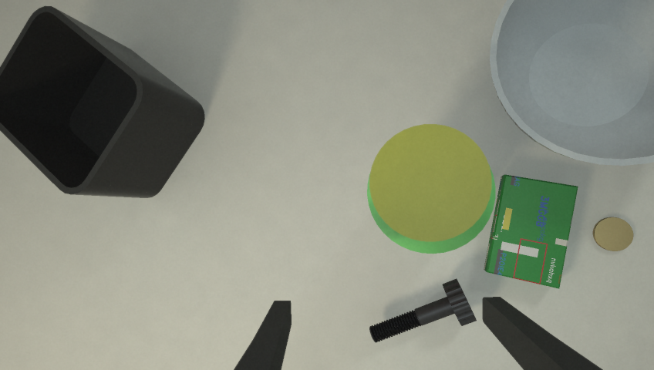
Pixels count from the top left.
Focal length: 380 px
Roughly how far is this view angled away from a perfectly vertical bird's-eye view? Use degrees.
16

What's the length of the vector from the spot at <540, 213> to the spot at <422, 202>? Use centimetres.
14.1

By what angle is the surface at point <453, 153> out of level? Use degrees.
0

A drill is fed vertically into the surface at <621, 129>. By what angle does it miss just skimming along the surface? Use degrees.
49

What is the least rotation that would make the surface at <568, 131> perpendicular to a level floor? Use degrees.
50

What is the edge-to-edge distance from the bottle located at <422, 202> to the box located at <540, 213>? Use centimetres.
1.5

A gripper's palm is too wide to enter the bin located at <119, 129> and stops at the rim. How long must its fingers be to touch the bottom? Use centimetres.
5.8

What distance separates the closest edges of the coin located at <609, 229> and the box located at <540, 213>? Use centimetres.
1.4

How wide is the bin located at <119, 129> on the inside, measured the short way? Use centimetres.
7.7

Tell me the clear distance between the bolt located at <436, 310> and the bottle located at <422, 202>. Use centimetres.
2.5

